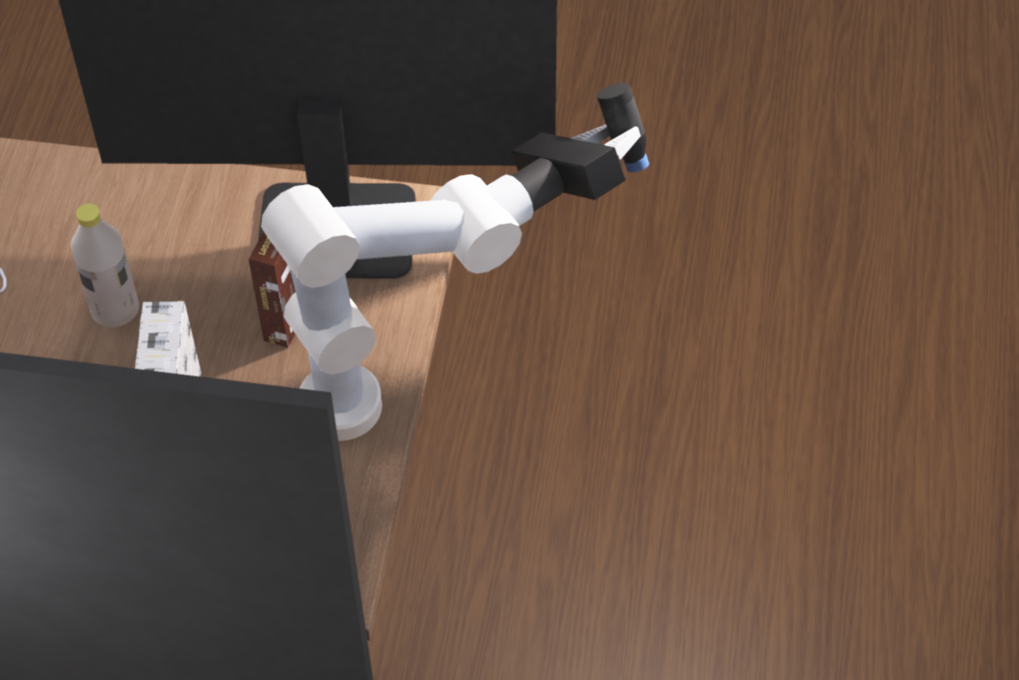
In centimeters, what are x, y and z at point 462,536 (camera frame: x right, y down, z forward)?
(-8.5, 35.3, 359.8)

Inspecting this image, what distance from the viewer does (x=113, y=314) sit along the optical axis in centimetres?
273.9

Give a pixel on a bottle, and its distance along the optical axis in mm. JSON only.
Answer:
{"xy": [623, 122], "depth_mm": 2559}

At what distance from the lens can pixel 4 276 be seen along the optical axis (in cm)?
281.1

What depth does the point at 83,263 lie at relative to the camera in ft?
8.697

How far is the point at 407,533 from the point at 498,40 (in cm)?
130.4

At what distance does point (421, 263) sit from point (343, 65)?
0.359 metres

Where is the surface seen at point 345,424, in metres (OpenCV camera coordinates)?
(-0.214, 0.110, 2.622)

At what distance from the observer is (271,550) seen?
7.312 feet

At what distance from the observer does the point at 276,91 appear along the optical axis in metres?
2.616

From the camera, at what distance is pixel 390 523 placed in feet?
8.445

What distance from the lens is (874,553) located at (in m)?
3.568

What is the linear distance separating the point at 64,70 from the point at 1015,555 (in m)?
2.206

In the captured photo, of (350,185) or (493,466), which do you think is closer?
(350,185)

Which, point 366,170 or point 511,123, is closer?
point 511,123

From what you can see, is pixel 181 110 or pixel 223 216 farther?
pixel 223 216

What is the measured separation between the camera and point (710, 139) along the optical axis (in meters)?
4.148

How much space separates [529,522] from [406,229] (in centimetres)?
130.8
